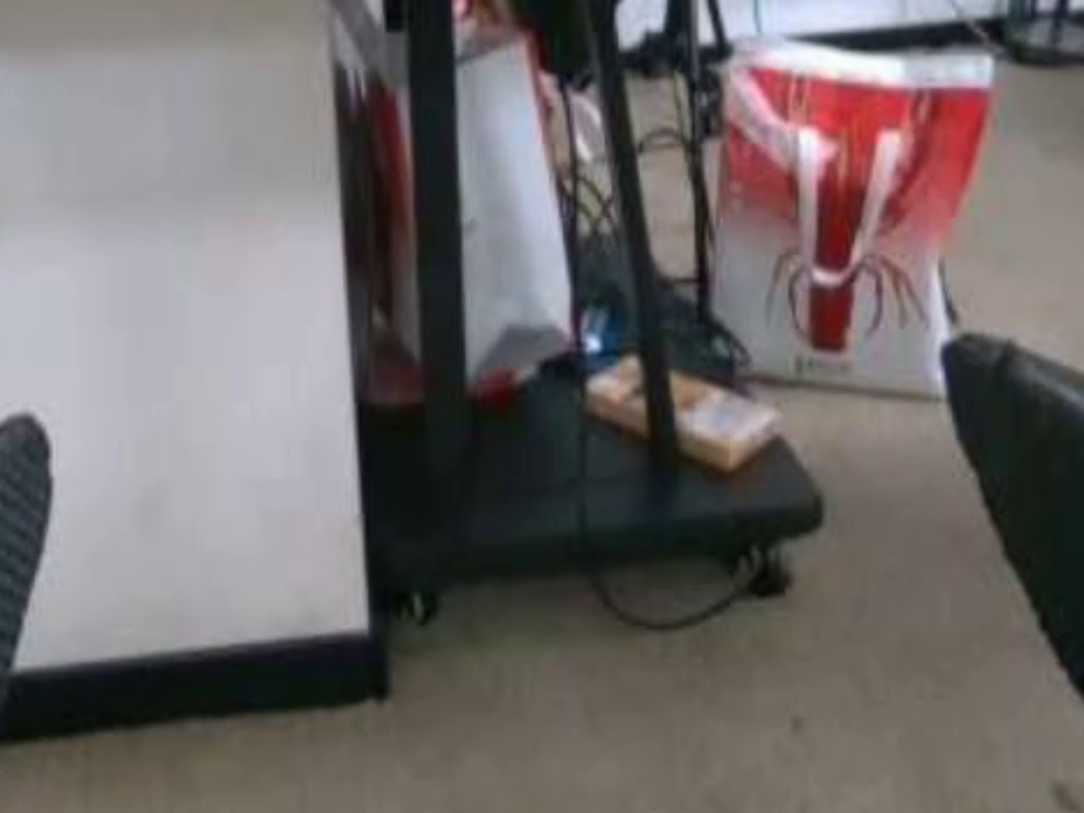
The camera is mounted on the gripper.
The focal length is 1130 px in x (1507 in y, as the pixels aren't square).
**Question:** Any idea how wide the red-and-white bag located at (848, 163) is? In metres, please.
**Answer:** 0.25 m

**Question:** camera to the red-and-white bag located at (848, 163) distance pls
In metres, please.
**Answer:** 1.29 m

